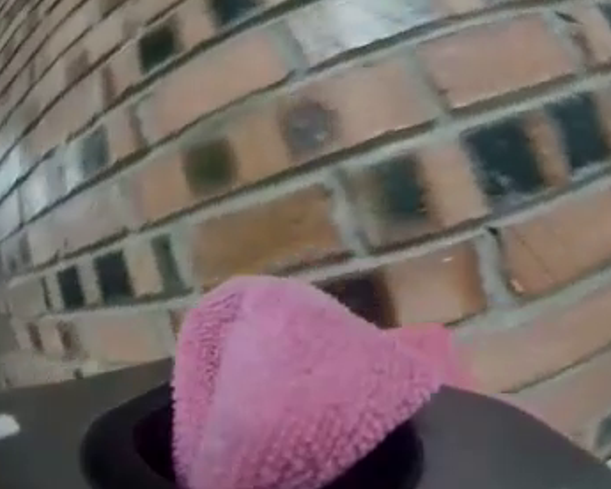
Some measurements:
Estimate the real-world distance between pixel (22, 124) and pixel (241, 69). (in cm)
32.4
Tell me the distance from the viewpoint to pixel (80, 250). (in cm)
20.4
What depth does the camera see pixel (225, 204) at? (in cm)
16.9
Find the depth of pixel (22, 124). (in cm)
20.6
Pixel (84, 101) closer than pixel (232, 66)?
Nope.
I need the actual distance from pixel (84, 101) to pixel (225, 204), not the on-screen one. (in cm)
19.3
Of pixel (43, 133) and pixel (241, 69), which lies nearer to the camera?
pixel (241, 69)
